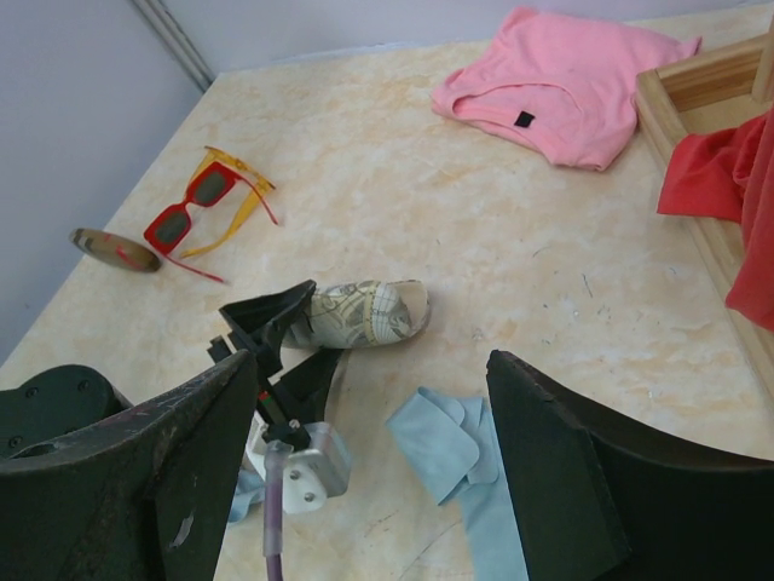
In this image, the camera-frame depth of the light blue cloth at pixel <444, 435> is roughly 0.362 m.
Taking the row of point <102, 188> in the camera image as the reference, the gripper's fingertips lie below it.
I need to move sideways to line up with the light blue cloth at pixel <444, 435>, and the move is 0.048 m right.
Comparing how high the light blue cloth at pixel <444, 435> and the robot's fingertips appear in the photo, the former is lower.
